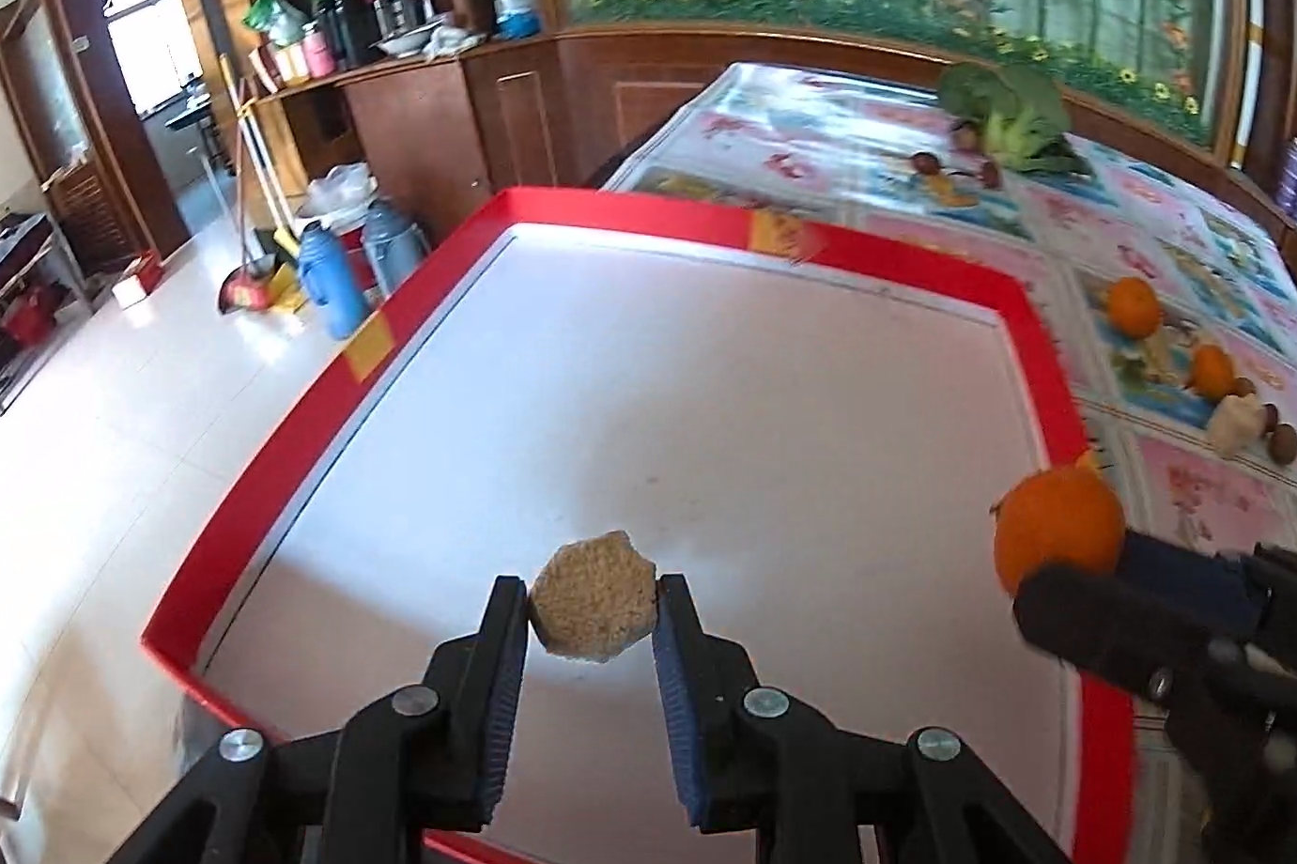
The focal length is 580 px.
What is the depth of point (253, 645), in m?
0.15
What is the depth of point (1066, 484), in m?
0.09
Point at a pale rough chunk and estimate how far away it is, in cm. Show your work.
Pixel: (594, 591)
Edges: (591, 539), (594, 660)
Apparent size = sqrt((594 - 591)^2 + (660 - 539)^2) = 121 px
Physical size ≈ 2.5 cm
Depth = focal length * physical size / apparent size = 580 * 2.5 / 121 = 12.0 cm
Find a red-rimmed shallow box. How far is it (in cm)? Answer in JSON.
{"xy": [803, 417], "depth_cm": 19.2}
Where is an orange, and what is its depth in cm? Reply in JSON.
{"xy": [1058, 514], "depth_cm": 8.6}
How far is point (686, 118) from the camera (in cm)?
42.1
